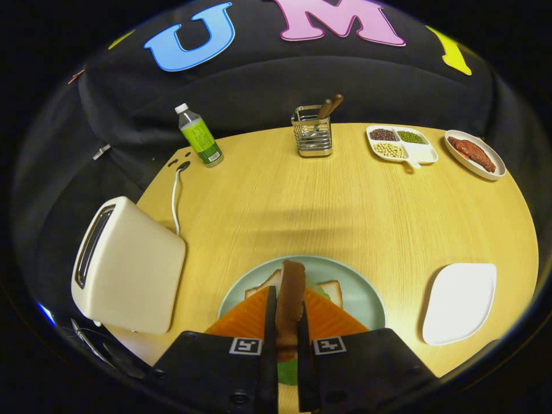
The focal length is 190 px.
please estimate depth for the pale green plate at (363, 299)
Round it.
7 in.
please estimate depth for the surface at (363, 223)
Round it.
10 in.
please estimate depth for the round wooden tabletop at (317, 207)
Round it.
12 in.
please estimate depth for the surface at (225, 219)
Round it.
14 in.
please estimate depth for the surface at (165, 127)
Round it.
24 in.
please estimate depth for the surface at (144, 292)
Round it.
7 in.
